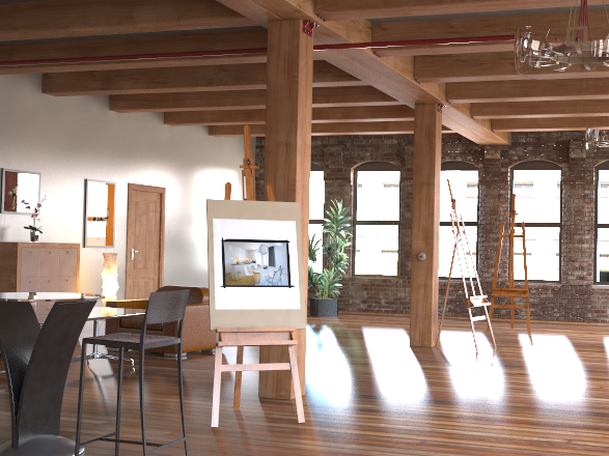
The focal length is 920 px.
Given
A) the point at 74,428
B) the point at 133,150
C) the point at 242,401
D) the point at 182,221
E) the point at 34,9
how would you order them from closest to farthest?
the point at 74,428 → the point at 242,401 → the point at 34,9 → the point at 133,150 → the point at 182,221

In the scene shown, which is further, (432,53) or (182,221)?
(182,221)

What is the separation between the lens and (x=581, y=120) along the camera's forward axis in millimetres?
13646

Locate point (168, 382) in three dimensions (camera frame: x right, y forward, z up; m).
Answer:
(-1.20, 8.26, -1.37)

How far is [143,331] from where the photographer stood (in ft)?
16.0

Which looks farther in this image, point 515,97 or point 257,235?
point 515,97

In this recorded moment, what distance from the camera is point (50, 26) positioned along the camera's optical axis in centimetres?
840

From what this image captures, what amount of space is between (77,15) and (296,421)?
418cm

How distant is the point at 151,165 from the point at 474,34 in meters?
7.27

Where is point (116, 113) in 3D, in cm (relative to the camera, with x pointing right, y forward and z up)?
(-271, 1357, 166)

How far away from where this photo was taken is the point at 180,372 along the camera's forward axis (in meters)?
5.25

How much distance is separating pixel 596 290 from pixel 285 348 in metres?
9.40

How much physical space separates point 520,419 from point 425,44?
3.29m

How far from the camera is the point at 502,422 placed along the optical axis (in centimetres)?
655

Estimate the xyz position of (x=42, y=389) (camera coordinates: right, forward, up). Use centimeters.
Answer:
(-151, 544, -93)

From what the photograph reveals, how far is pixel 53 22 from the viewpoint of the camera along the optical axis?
8.38 m

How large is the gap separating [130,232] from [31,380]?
28.4 feet

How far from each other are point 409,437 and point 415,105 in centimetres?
640

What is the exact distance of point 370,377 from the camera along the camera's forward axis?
873 cm

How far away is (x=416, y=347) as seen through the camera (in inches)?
449

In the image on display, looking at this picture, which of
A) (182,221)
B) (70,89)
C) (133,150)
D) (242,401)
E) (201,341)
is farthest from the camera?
(182,221)

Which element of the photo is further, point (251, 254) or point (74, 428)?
point (251, 254)

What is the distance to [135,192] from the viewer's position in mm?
14068
